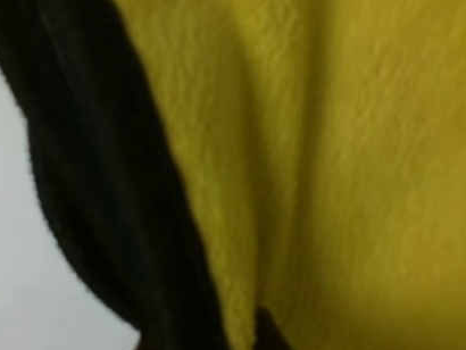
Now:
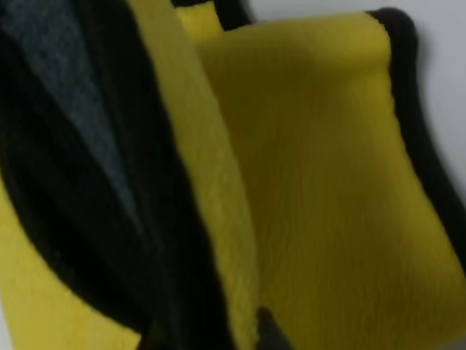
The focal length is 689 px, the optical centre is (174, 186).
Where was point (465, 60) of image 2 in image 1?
out of view
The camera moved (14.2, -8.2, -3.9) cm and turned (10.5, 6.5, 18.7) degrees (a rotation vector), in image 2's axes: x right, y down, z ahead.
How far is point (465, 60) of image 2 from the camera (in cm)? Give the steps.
In image 1: out of view, so can't triangulate
Depth ≈ 26.1 cm
